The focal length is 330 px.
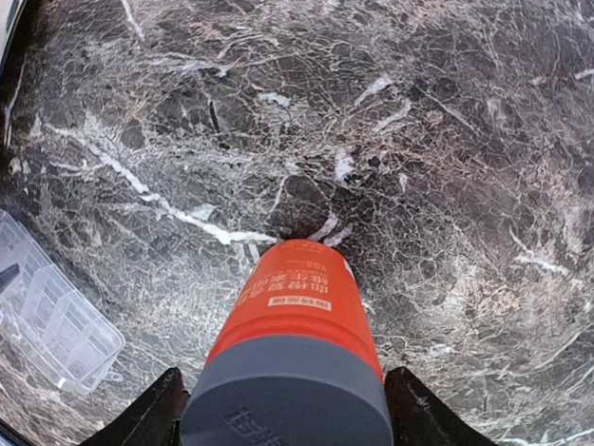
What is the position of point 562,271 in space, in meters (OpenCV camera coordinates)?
(0.166, 0.030, 0.156)

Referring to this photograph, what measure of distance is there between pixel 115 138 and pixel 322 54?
122 millimetres

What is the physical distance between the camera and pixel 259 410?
60 millimetres

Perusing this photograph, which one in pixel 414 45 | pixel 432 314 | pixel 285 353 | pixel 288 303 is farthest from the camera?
pixel 432 314

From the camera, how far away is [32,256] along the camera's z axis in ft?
0.588

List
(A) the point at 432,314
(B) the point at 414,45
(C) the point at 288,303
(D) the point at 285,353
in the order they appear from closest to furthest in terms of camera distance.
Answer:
(D) the point at 285,353 < (C) the point at 288,303 < (B) the point at 414,45 < (A) the point at 432,314

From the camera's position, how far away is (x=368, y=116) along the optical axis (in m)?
0.150

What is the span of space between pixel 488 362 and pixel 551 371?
6.5 cm

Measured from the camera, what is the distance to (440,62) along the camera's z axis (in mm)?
141

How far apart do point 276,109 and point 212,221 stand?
0.065 m

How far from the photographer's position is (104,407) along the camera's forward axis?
202 millimetres

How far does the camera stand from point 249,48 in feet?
0.483

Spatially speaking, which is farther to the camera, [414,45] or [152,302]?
[152,302]

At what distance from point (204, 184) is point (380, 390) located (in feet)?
0.425

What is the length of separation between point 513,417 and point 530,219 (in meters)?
0.154

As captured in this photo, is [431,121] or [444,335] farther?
[444,335]

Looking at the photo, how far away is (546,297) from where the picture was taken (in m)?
0.159

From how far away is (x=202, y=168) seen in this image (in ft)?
0.526

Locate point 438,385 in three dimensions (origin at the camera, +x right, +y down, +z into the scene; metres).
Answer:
(0.090, 0.102, 0.175)

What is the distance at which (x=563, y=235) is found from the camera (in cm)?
15.2

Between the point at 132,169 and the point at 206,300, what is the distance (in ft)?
0.277

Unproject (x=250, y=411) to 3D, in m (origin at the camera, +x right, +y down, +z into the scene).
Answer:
(-0.010, 0.040, 0.060)

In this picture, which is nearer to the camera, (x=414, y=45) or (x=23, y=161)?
(x=414, y=45)
